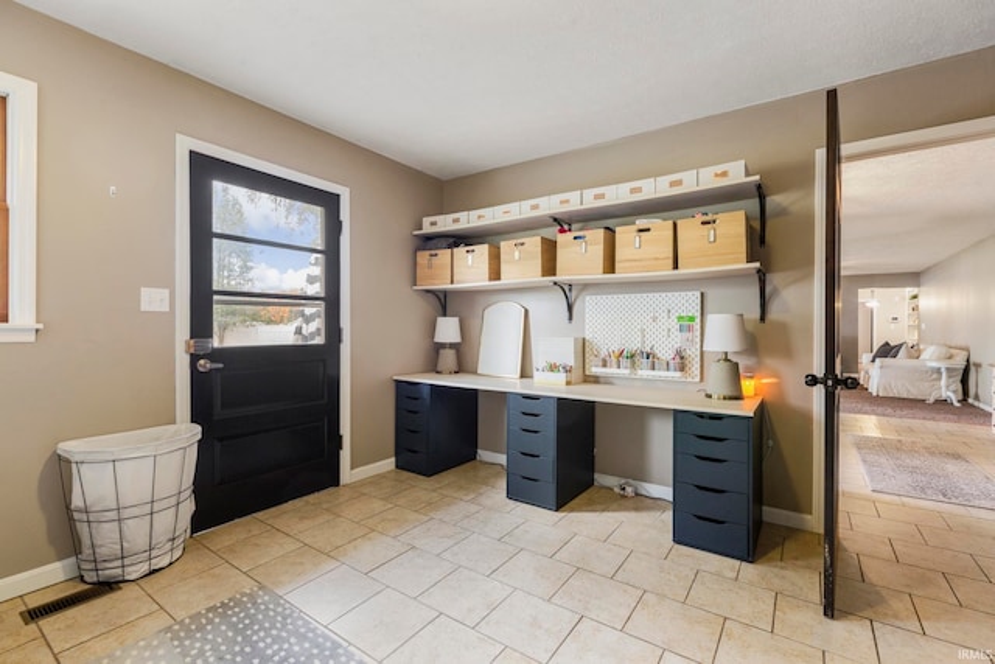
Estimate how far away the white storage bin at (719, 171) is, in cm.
253.5
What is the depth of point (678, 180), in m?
2.664
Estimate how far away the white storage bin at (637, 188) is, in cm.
280.9
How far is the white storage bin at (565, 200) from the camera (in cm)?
309.0
